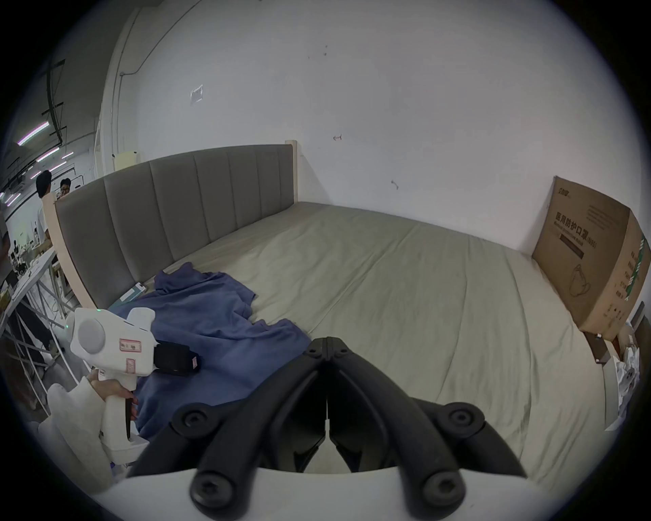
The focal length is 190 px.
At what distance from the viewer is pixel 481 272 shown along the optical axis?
52.3 centimetres

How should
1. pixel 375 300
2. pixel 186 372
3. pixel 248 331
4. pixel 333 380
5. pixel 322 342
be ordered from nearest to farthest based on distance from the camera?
pixel 333 380
pixel 322 342
pixel 186 372
pixel 248 331
pixel 375 300

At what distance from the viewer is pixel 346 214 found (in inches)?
37.41

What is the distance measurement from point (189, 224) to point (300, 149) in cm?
78.0

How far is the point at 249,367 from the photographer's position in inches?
10.55

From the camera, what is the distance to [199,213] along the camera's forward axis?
0.59 metres

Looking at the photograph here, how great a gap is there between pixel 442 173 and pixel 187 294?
3.675ft

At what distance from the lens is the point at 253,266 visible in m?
0.52

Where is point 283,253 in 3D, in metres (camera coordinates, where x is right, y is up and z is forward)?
(-0.130, 0.023, 0.593)

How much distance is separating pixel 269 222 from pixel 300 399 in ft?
2.76

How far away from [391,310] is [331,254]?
0.27 meters

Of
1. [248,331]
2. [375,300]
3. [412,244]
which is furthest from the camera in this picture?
[412,244]

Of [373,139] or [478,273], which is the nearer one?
[478,273]

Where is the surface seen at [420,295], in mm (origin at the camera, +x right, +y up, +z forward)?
(236, -86, 434)

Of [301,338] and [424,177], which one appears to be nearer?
[301,338]

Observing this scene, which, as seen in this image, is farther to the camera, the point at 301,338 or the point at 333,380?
the point at 301,338

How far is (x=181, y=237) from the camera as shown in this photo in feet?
1.78

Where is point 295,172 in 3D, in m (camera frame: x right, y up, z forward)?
(-0.179, 0.538, 1.084)

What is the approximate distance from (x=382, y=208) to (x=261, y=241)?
2.206 feet

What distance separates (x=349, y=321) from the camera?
1.213ft

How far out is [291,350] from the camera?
0.989ft

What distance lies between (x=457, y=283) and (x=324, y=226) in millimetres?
542

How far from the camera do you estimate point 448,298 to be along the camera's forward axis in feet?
1.39
